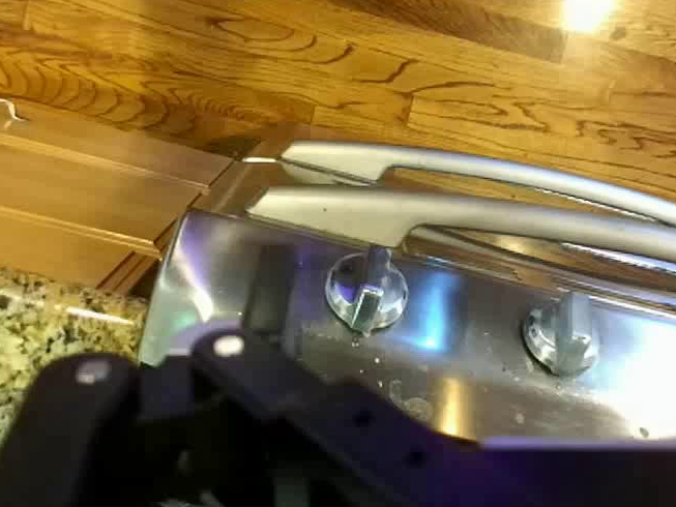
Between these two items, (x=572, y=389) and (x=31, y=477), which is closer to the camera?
(x=31, y=477)

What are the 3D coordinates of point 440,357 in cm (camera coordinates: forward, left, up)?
(45.0, -6.1, -6.1)

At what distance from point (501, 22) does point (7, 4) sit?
76.5 centimetres

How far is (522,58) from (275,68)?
40.5 centimetres

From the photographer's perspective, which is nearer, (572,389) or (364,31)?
(572,389)

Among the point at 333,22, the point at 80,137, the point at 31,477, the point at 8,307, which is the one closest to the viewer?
the point at 31,477

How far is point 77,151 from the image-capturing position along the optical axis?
2.879 feet

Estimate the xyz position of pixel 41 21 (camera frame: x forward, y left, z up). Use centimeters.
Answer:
(115.1, 44.8, 35.3)

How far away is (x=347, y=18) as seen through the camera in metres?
1.191

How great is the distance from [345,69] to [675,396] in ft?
2.808

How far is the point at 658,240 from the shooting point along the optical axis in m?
0.538

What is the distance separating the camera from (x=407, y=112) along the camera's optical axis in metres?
1.241

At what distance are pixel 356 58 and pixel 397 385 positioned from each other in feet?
2.814

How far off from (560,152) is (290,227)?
0.907 m

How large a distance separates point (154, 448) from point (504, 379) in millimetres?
374

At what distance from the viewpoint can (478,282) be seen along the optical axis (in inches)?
18.66

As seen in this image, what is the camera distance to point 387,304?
443 millimetres

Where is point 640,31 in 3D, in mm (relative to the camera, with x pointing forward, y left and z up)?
(1227, -502, 369)

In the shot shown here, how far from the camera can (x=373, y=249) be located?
1.502 feet

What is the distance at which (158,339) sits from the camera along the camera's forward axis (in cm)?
44.2

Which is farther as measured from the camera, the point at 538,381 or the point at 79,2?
the point at 79,2

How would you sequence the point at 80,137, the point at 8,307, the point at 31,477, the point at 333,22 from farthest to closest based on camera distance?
the point at 333,22
the point at 80,137
the point at 8,307
the point at 31,477

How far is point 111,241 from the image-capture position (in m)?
0.586
